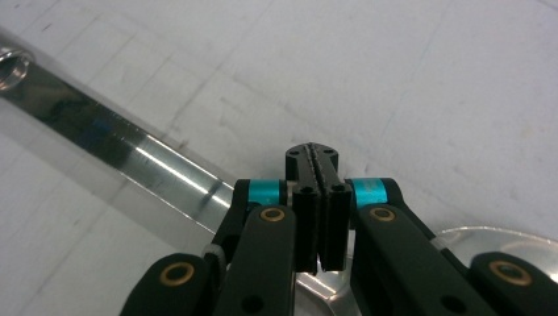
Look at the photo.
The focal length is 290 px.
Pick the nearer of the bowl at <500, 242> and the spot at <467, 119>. the bowl at <500, 242>
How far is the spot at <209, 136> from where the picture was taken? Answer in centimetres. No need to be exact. approx. 11 centimetres
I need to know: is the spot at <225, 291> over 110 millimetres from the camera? no
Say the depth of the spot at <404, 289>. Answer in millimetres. approx. 47 millimetres
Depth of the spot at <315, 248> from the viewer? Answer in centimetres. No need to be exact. approx. 7 centimetres
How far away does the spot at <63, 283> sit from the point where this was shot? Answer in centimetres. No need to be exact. approx. 10 centimetres
